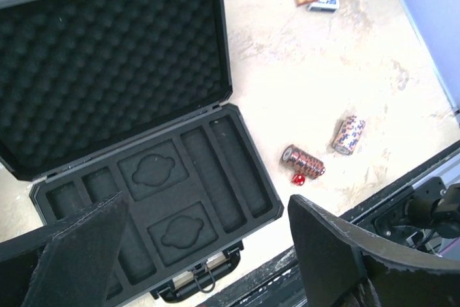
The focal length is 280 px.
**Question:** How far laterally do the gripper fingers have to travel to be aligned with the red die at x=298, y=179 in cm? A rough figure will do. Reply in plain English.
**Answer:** With respect to the gripper tips, the lateral displacement of the red die at x=298, y=179 is 15cm right.

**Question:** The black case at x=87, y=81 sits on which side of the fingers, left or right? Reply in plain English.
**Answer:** Horizontally, the black case at x=87, y=81 is offset from the gripper to the left.

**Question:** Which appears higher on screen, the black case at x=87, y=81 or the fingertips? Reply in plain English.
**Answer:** The black case at x=87, y=81 is higher in the picture.

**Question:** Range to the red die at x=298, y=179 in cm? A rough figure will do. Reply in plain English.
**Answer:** The red die at x=298, y=179 sits 53cm from the camera.

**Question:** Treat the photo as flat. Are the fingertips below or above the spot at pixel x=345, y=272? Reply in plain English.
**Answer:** In the photo, the fingertips are above the spot at pixel x=345, y=272.

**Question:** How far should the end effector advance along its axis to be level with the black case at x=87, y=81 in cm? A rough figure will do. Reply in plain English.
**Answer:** Along the gripper's pointing direction, the black case at x=87, y=81 lies ahead of the fingertips by 23cm.

